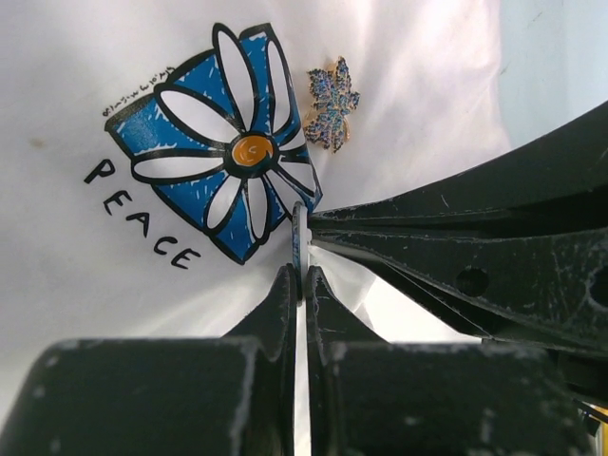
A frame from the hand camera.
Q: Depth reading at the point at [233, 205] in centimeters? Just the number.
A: 14.3
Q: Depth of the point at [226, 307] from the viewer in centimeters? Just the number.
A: 15.2
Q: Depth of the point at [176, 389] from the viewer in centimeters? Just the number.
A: 3.2
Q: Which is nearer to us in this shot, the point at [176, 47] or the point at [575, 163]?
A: point at [575, 163]
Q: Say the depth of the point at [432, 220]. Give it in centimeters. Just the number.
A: 11.0
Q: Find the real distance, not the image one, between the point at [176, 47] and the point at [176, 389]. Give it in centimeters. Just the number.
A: 11.8
